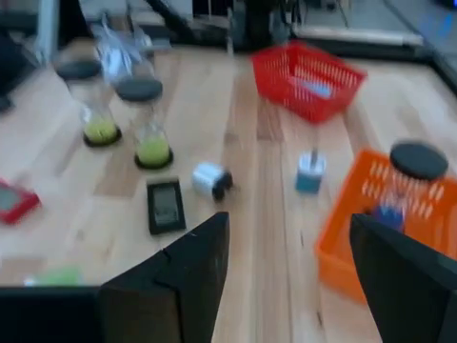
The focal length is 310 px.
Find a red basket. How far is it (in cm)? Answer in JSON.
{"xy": [295, 65], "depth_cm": 54.7}
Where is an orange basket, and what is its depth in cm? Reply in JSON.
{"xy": [437, 219], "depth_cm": 32.7}
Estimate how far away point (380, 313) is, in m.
0.085
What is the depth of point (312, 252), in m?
0.303
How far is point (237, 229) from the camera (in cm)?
31.5
